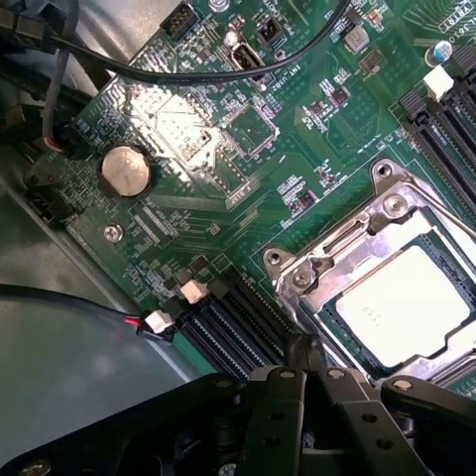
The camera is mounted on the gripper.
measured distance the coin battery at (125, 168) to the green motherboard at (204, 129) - 35 mm
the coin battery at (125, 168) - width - 21 mm
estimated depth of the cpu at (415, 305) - 155 mm
